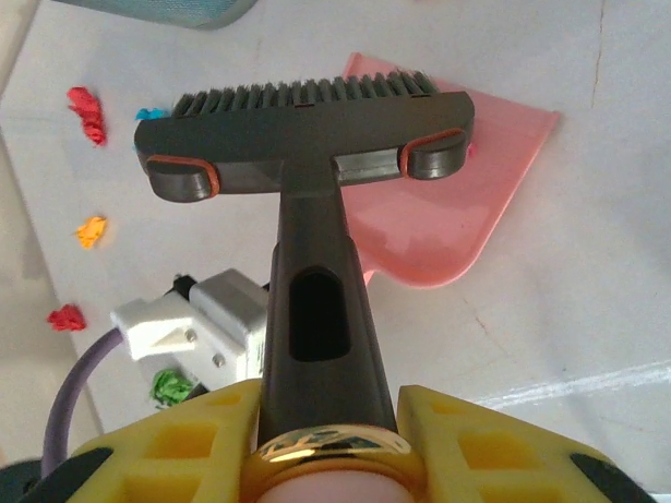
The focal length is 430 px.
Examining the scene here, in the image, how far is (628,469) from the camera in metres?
0.247

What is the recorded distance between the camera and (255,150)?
15.7 cm

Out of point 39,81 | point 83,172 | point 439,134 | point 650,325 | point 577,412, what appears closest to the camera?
point 439,134

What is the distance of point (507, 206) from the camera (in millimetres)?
264

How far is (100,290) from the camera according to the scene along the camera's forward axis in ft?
2.023

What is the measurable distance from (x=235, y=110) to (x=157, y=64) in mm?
331

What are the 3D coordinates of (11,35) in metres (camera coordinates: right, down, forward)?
(-0.502, -0.335, 0.658)

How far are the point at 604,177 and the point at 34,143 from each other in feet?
2.558

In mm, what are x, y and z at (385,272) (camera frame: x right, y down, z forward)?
(36, 15, 305)

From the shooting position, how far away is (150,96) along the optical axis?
1.535 feet

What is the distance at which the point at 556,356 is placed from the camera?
0.261 metres

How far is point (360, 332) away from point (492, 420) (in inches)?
1.12

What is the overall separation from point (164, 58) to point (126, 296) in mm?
309

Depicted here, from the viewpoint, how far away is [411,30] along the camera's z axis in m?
0.281

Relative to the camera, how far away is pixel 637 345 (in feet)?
0.770

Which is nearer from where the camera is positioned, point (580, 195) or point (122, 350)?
point (580, 195)

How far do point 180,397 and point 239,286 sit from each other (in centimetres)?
37.4

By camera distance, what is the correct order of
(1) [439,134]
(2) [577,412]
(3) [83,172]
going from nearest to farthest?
(1) [439,134], (2) [577,412], (3) [83,172]

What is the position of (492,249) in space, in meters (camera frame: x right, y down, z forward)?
(0.100, -0.001, 0.274)

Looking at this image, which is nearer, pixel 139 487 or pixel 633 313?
pixel 139 487

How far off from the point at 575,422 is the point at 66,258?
2.337 feet

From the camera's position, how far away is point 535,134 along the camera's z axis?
0.248 m

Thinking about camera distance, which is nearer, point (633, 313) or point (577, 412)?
point (633, 313)
